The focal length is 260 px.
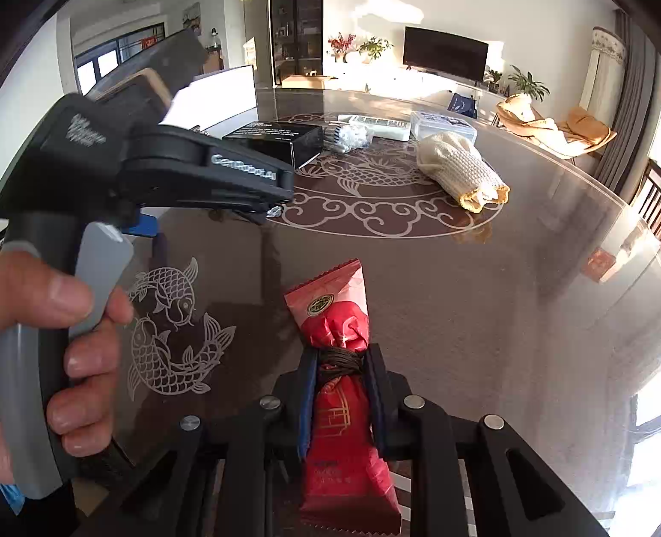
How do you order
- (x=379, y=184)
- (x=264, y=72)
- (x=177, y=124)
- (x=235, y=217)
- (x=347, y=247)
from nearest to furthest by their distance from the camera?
(x=347, y=247)
(x=235, y=217)
(x=379, y=184)
(x=177, y=124)
(x=264, y=72)

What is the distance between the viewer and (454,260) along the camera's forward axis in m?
0.170

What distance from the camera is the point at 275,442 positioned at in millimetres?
61

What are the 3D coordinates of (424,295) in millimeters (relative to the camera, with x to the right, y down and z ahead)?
(56, 16, 151)

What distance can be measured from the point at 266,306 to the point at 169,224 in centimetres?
14.0

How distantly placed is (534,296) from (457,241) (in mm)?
73

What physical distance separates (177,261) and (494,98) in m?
2.952

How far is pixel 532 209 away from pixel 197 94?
544 millimetres

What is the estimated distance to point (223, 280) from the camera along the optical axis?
0.161 metres

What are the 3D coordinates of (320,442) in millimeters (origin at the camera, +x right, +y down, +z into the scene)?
(-4, 55, 71)

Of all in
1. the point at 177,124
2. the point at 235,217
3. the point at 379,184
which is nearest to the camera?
the point at 235,217

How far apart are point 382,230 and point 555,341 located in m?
0.149

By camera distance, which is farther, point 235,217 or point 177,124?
point 177,124

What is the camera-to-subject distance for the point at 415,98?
7.514ft

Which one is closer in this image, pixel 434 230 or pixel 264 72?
pixel 434 230

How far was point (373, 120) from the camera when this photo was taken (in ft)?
1.157

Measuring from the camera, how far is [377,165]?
262 millimetres

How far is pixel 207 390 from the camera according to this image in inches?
4.47

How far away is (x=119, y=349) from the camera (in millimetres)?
125

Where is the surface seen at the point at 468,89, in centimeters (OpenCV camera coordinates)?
(135.5, -183.6, 193.2)

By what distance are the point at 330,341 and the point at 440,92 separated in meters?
2.959

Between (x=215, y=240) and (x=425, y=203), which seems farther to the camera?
(x=425, y=203)

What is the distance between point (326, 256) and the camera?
17.3cm
